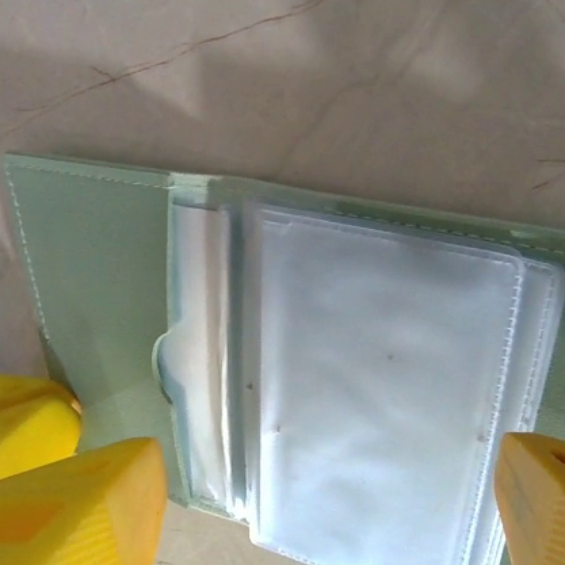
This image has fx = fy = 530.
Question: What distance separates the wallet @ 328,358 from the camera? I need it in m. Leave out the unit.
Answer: 0.121

